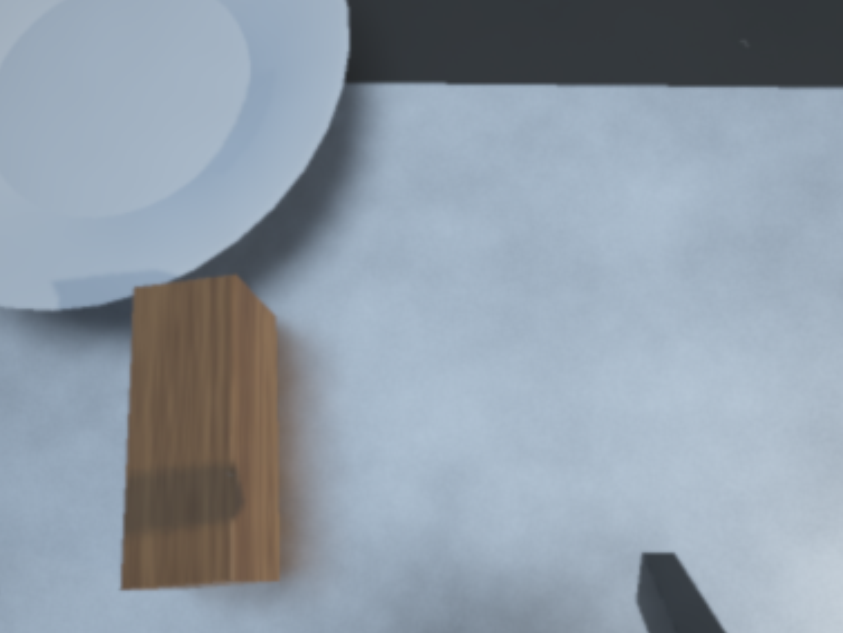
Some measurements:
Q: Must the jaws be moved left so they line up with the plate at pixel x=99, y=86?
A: Yes.
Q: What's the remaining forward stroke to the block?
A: Approximately 5.8 centimetres.
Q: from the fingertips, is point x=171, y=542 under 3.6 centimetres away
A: No.
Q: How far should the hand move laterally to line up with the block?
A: 3.8 centimetres left.
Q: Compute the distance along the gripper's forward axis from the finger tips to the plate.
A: Approximately 15.7 centimetres.
